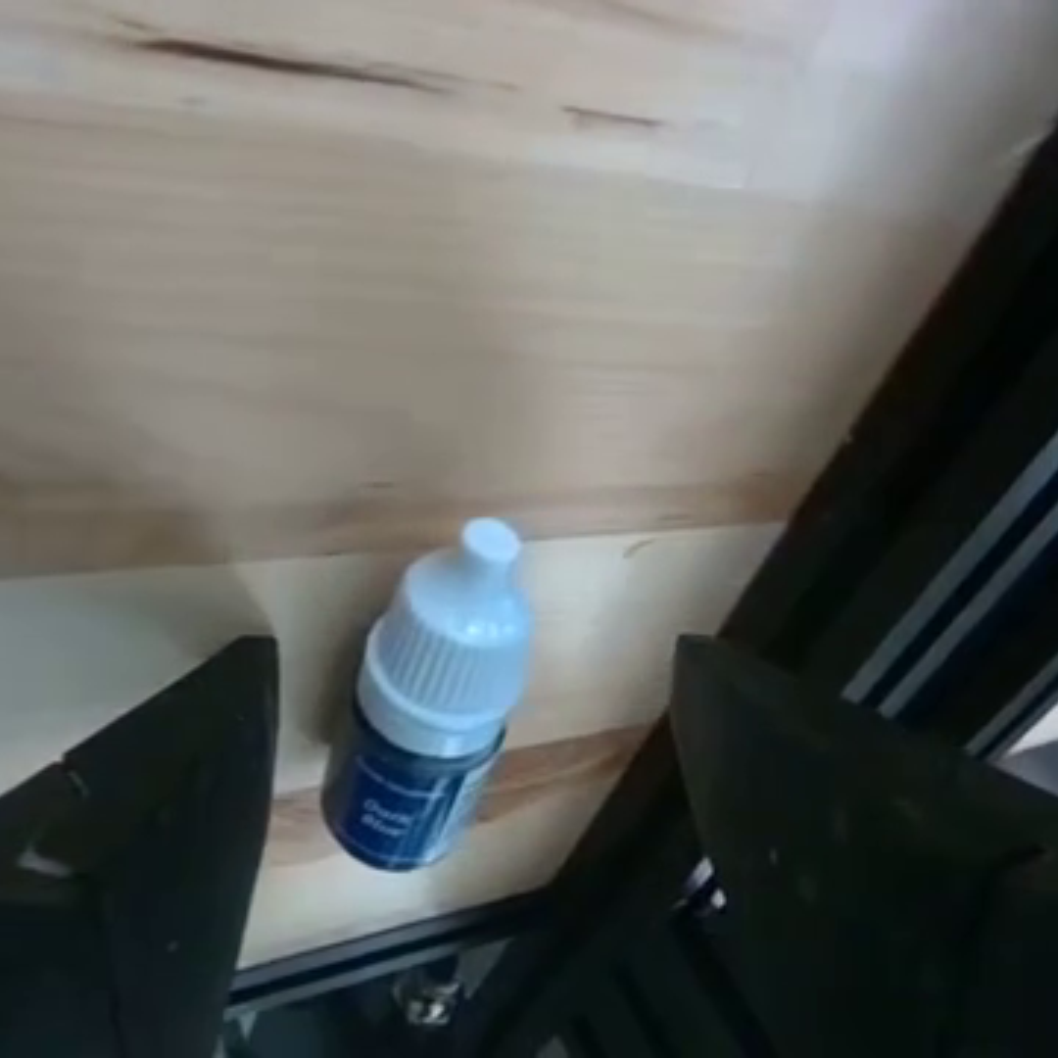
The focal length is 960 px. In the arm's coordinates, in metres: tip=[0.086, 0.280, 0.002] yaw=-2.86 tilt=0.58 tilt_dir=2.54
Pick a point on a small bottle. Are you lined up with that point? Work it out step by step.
Small bottle: at (448, 645)
Going straight down, the gripper lands at: (499, 688)
Error right in the picture ≈ -0.006 m
Error up in the picture ≈ 0.008 m
Picture right, in the arm's axes = (cos(yaw), sin(yaw)) = (cos(-2.86), sin(-2.86)) = (-0.961, -0.278)
Picture up, in the arm's axes = (-sin(yaw), cos(yaw)) = (0.278, -0.961)
Move = error right × picture right + error up × picture up = -0.006 × (-0.961, -0.278) + 0.008 × (0.278, -0.961) = (0.008, -0.006) m
Target = tip + move = (0.086, 0.280) + (0.008, -0.006) = (0.094, 0.274) m
Distance to move = √(0.008² + (-0.006)²) = 0.010 m
Lined up (within 0.02 m)? 0.010 < 0.02, so yes
